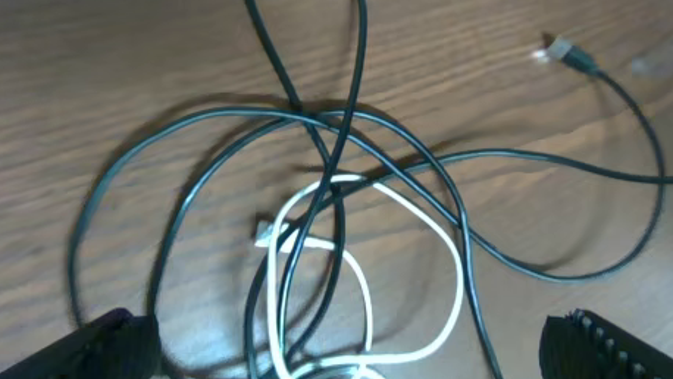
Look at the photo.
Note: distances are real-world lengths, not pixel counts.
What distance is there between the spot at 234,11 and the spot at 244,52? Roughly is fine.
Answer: It's about 2 cm.
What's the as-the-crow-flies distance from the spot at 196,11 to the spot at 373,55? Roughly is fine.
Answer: It comes to 10 cm.
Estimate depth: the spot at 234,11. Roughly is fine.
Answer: About 25 cm.
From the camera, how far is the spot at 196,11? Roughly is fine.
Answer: Estimated at 25 cm.
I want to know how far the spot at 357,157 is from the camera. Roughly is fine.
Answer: The spot at 357,157 sits about 27 cm away.
